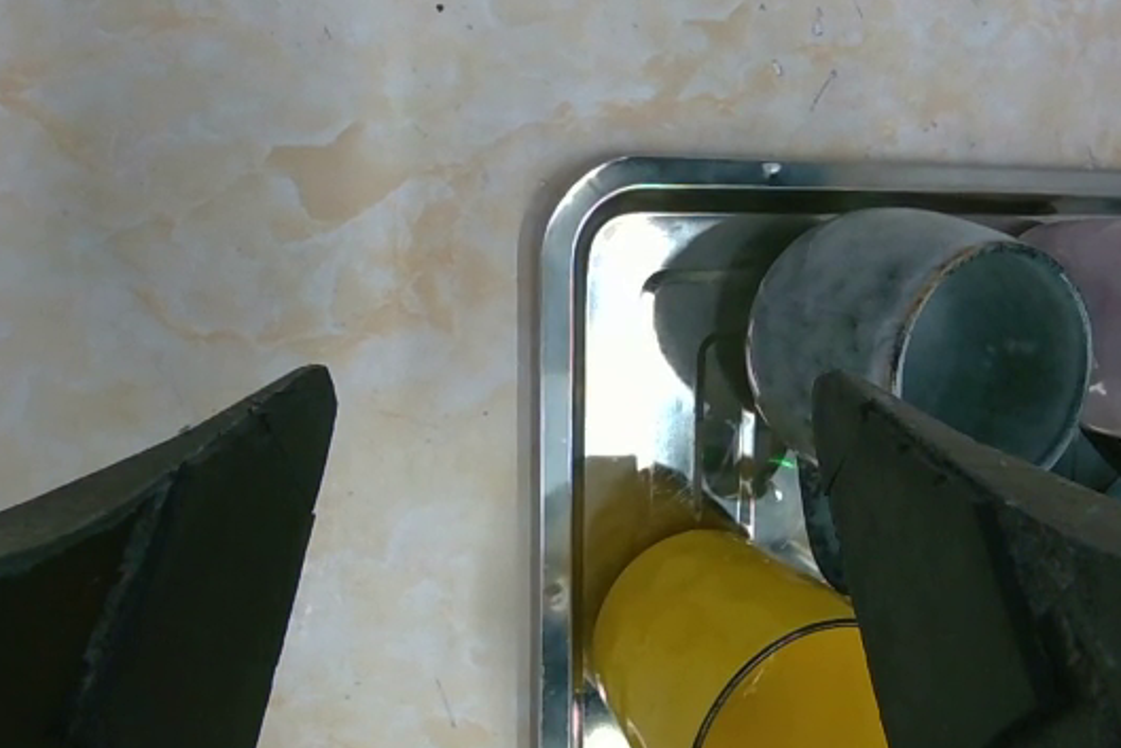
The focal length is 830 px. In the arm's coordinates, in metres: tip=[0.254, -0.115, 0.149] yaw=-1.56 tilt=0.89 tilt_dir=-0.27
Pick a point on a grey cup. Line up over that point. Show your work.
Grey cup: pixel (939, 327)
Going straight down, the gripper lands at: (447, 331)
Error right in the image ≈ 0.169 m
Error up in the image ≈ -0.001 m
Image right, in the arm's axes = (cos(yaw), sin(yaw)) = (cos(-1.56), sin(-1.56)) = (0.011, -1.000)
Image up, in the arm's axes = (-sin(yaw), cos(yaw)) = (1.000, 0.011)
Move = error right * image right + error up * image up = 0.169 * (0.011, -1.000) + (-0.001) * (1.000, 0.011) = (0.001, -0.169) m
Target = tip + move = (0.254, -0.115) + (0.001, -0.169) = (0.255, -0.284) m
Length of the move = sqrt(0.001^2 + (-0.169)^2) = 0.169 m
Lined up before moving (within 0.02 m)? 0.169 >= 0.02, so no
